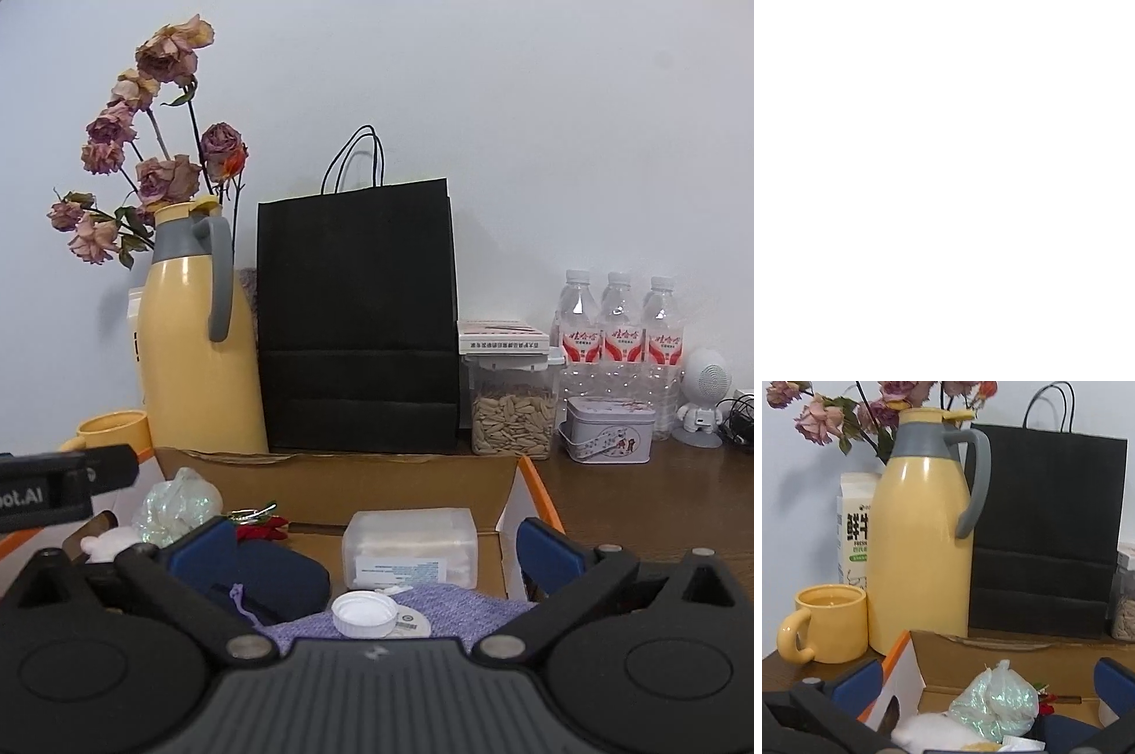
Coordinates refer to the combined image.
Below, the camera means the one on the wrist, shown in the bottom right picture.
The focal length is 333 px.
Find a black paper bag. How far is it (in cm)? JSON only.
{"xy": [1045, 535], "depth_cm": 50.8}
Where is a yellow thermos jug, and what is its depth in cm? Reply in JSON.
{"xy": [920, 548], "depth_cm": 37.5}
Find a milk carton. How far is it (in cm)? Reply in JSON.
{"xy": [853, 531], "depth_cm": 45.6}
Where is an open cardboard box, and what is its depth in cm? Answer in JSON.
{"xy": [1049, 646], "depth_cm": 33.0}
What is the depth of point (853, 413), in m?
0.474
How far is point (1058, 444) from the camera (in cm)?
47.9
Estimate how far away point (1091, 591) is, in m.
0.514
